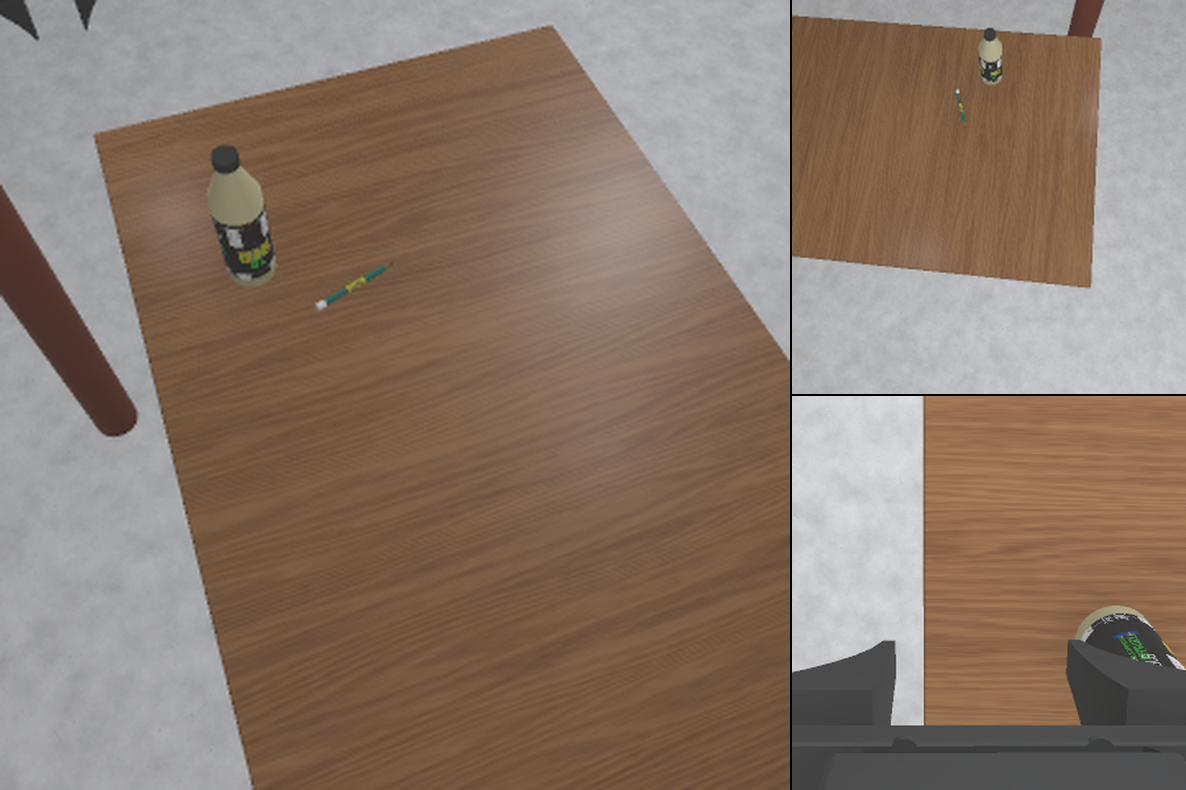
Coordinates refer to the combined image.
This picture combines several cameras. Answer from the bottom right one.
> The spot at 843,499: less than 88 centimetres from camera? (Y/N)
N
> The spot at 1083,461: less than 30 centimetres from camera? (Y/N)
N
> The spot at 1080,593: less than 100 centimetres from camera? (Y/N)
Y
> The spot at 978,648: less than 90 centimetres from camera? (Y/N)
Y
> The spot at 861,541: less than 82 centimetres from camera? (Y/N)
N
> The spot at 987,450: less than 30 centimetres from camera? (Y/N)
N
